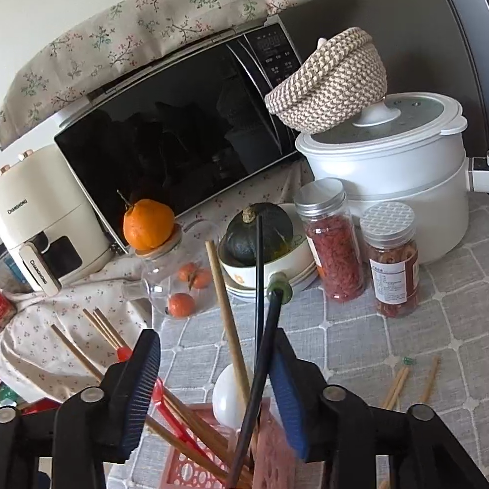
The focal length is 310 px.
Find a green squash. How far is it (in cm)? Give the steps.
Position in the image: (276, 224)
Endpoints: (226, 250), (290, 218)
Span in pixels = √((290 - 226)² + (250 - 218)²) = 72 px
Real span ≈ 10.1 cm
Distance = focal length · real span / span in pixels = 310 · 10.1 / 72 = 43.5 cm
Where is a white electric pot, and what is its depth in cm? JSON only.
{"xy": [400, 150], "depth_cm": 24.6}
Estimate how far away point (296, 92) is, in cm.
30.1
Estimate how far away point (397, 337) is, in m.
0.280
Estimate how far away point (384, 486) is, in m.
0.168
